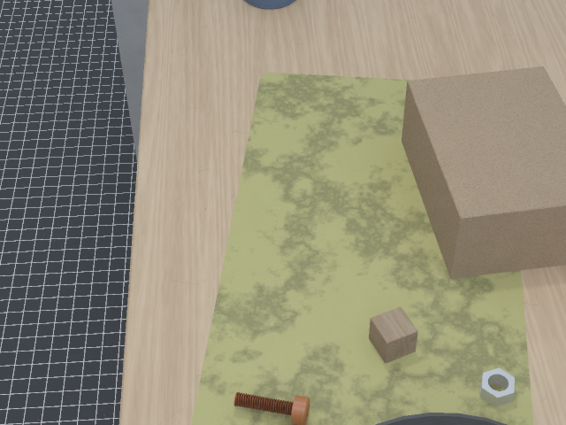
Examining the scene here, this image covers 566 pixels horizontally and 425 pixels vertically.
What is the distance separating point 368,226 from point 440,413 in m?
0.25

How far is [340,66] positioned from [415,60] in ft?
0.28

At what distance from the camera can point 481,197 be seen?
0.86m

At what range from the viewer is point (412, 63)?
112.5cm

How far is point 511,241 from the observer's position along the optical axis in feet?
2.86

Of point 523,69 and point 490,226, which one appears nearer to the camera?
point 490,226

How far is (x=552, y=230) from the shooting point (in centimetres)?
87.0

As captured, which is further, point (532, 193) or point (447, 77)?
point (447, 77)

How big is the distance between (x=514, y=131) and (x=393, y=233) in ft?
0.48

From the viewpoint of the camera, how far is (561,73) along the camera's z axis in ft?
3.64

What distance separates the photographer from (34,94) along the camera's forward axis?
2.46 m

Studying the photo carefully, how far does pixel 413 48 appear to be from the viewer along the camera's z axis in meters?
1.15

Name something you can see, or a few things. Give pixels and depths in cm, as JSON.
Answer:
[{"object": "bolt", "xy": [277, 405], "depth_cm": 78.7}, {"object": "block", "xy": [393, 335], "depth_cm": 81.7}]

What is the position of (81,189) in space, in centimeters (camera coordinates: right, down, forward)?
(-45.1, -5.1, 221.9)

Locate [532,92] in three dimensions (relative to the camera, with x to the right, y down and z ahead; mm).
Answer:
(241, -116, 957)

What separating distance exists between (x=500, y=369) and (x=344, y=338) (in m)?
0.13

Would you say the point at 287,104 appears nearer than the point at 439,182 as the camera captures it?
No

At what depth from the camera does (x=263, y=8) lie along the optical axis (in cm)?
120.1
